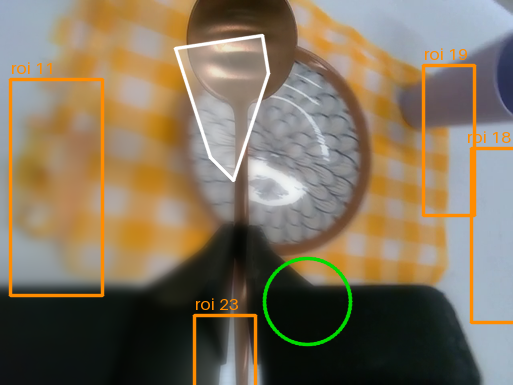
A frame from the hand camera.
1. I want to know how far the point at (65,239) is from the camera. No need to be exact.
roughly 0.25 metres
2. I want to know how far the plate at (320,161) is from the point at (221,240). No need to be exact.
roughly 0.24 metres
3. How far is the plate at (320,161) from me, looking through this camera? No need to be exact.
roughly 0.34 metres
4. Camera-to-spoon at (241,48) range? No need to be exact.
roughly 0.14 metres
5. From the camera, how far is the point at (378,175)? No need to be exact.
roughly 0.37 metres
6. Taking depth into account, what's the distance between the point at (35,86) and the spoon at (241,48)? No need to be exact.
roughly 0.20 metres
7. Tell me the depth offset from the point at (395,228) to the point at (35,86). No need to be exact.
roughly -0.13 metres
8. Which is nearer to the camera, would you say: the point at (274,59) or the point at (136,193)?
the point at (274,59)
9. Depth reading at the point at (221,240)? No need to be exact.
roughly 0.12 metres
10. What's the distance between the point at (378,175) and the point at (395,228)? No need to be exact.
roughly 0.07 metres
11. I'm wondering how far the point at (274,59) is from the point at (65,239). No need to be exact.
roughly 0.21 metres
